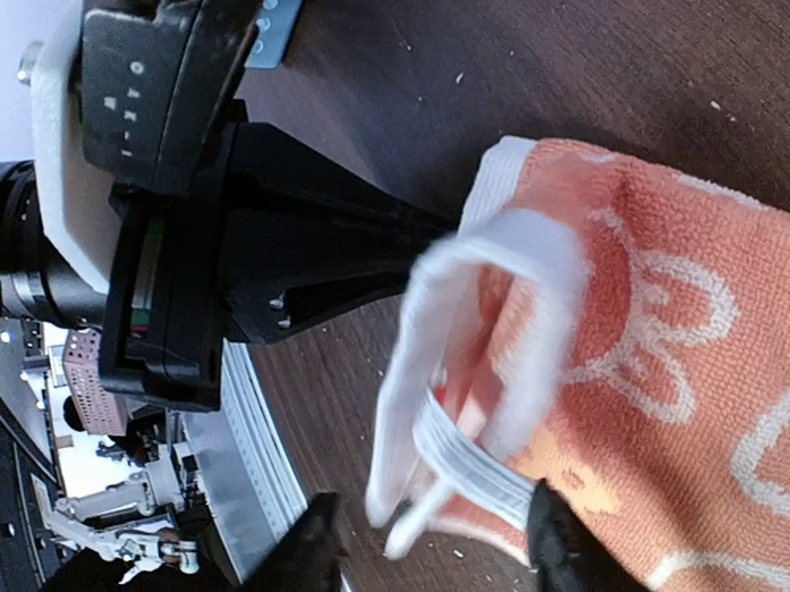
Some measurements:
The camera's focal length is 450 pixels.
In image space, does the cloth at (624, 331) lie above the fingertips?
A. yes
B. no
A. yes
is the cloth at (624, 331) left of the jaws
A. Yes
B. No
B. No
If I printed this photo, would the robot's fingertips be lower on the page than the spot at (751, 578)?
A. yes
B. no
B. no
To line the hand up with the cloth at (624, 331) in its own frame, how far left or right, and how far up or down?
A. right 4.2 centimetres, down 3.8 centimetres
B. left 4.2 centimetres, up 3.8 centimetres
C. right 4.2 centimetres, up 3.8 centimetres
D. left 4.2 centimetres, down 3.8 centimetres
C. right 4.2 centimetres, up 3.8 centimetres
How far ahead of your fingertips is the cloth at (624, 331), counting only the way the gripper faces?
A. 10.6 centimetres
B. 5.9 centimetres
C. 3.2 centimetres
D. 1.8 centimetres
D. 1.8 centimetres
